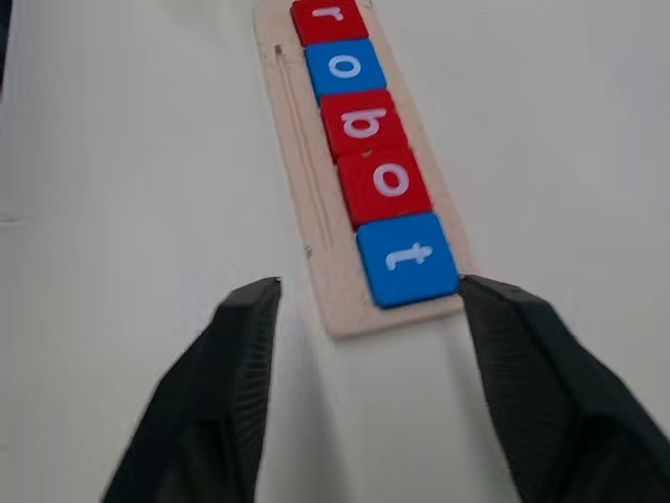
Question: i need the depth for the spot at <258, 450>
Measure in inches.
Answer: 3 inches.

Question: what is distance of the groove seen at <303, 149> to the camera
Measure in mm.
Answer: 171 millimeters.

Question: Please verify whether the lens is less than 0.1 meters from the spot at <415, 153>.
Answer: No.

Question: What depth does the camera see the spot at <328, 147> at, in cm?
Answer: 17 centimeters.

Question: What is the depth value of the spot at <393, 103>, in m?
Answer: 0.18 meters.

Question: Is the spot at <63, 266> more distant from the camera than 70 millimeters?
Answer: Yes.

